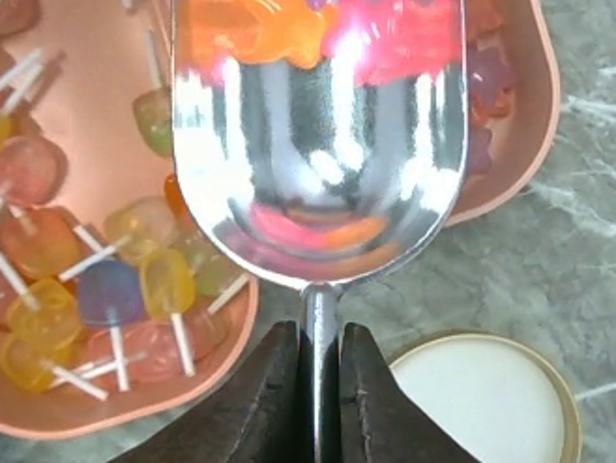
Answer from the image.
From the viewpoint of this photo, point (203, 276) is 24.2 cm away.
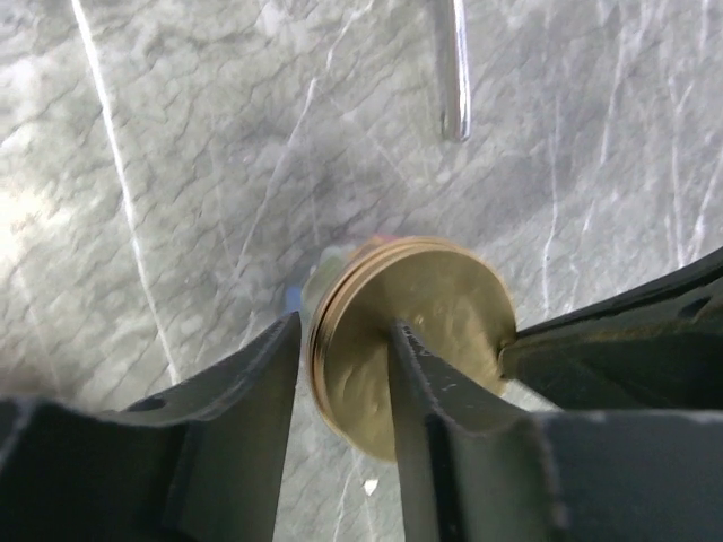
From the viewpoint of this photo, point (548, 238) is 27.2 cm away.
